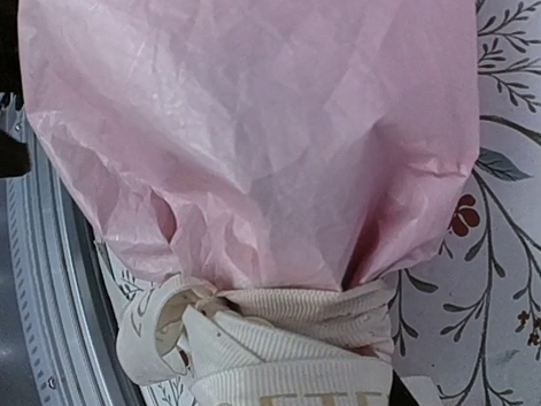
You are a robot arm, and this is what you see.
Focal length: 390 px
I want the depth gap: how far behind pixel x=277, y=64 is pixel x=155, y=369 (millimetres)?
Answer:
46 mm
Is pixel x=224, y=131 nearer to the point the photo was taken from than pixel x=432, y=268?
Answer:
Yes
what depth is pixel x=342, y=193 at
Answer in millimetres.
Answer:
72 mm
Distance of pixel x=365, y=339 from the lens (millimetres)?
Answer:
79 mm
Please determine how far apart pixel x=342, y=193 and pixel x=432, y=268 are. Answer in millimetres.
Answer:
73 mm
